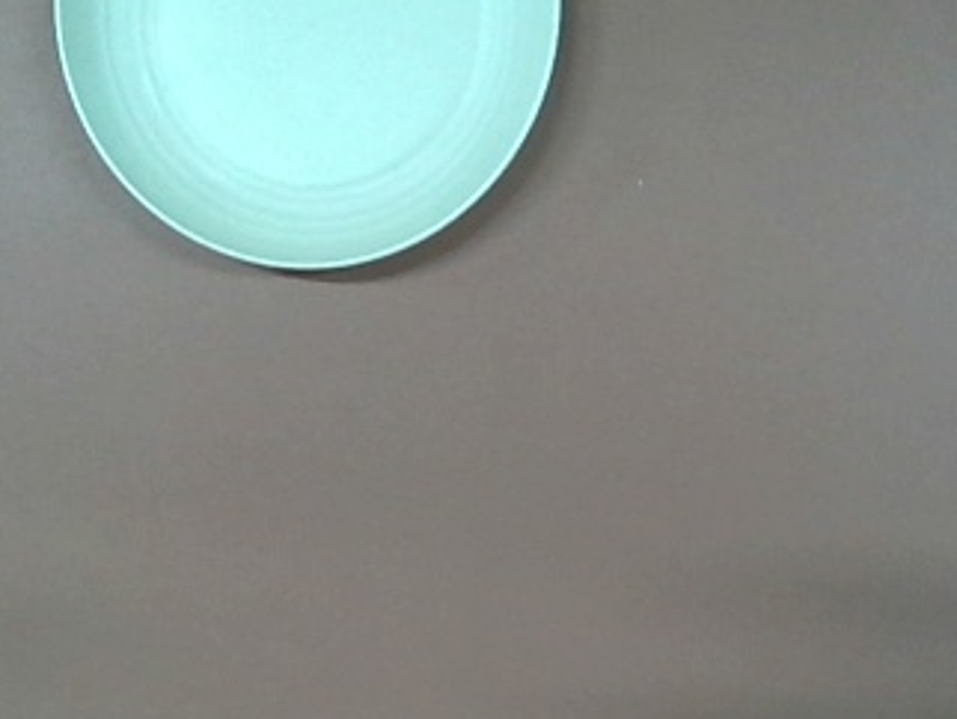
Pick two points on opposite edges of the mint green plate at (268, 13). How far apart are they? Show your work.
Actual size ~ 22.7 cm
Opposite edges: (57, 13), (560, 13)
Size in the image = 560 - 57 = 503 px
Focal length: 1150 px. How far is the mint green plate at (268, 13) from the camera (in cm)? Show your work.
Depth = focal length * actual size / size in the image = 1150 * 22.7 / 503 = 51.9 cm
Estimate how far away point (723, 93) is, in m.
0.524
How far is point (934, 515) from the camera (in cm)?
54.9
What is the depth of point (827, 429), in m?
0.546
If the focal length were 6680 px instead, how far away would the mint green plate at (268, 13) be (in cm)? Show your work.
Depth = focal length * actual size / size in the image = 6680 * 22.7 / 503 = 301.5 cm
